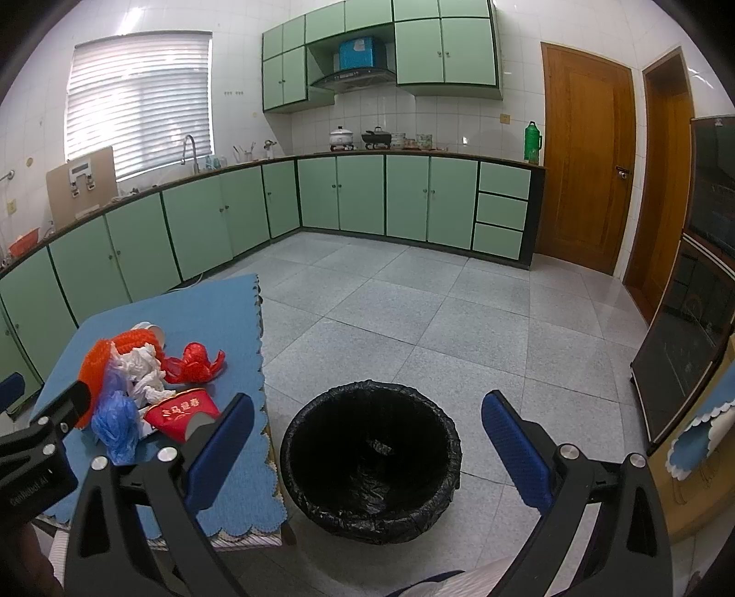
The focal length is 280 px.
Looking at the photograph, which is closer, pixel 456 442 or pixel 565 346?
pixel 456 442

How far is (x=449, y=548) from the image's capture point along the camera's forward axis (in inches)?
20.17

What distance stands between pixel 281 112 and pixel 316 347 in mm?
2856

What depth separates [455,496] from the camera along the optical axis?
64.1 cm

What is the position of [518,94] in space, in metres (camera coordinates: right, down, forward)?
(1.253, -1.823, 1.563)

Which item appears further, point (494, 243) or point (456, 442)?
point (494, 243)

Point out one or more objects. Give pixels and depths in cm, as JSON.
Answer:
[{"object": "black-lined round bin", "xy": [372, 464], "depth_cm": 65.6}]

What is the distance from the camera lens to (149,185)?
1529 millimetres

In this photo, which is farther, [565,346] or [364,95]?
[364,95]

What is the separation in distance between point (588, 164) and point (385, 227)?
1.903 metres

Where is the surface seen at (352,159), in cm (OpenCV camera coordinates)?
(-12.9, -127.8, 209.5)

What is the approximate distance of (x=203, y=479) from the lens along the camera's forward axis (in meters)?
0.063

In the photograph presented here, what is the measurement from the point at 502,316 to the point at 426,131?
1.849 m

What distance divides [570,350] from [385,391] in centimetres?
107.2

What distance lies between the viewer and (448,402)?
0.939 m

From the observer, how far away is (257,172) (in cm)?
203.5

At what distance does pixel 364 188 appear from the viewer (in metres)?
2.188

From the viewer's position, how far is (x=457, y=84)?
1.482 metres
